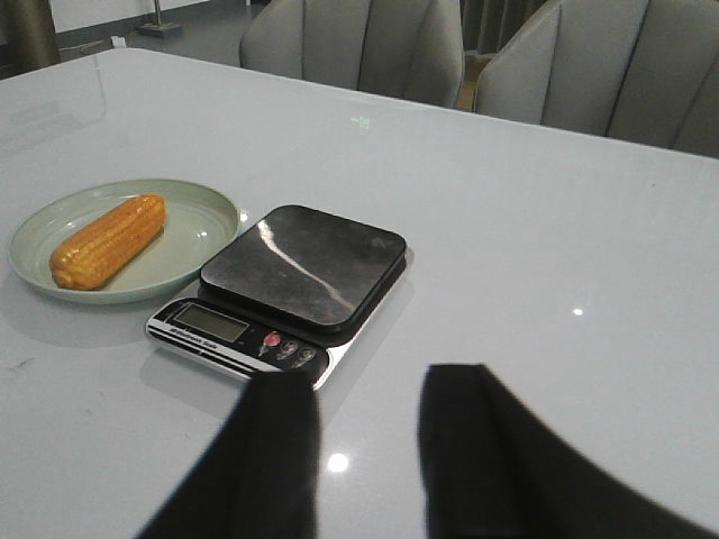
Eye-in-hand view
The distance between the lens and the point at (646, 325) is 47.7 cm.
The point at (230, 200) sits 55.4 cm from the camera.
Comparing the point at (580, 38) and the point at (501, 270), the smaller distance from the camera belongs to the point at (501, 270).
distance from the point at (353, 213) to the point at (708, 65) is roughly 76.2 cm
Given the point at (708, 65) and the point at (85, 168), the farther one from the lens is the point at (708, 65).
